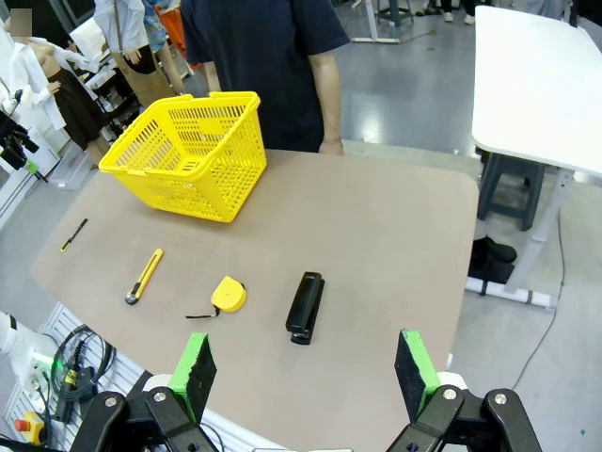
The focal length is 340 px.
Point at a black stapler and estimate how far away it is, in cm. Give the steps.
Location: (306, 303)
Edge pixels: (295, 343), (312, 272)
Apparent span = √((312 - 295)² + (343 - 272)²) = 73 px
True span ≈ 11.9 cm
Depth = focal length · true span / apparent span = 340 · 11.9 / 73 = 55.4 cm
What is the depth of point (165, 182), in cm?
63.5
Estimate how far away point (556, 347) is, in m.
1.14
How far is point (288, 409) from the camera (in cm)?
48.1
